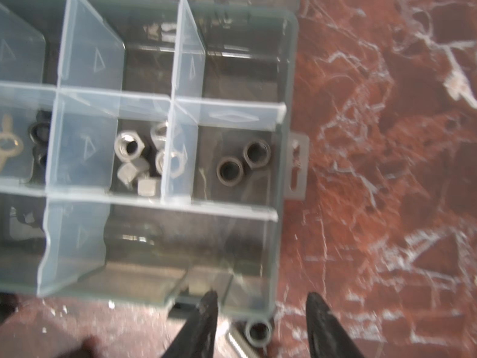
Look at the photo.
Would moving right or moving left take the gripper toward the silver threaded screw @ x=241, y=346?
left
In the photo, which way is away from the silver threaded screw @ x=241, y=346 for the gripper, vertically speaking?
up
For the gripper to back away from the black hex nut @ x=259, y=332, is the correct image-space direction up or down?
up
